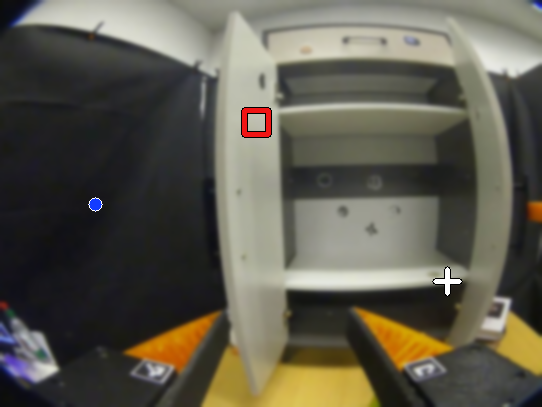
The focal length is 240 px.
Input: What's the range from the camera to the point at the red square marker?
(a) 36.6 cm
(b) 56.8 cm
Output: (a) 36.6 cm
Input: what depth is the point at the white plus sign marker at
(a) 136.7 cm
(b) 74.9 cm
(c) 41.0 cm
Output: (c) 41.0 cm
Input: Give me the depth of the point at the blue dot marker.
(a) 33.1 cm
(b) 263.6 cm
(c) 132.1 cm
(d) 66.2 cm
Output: (d) 66.2 cm
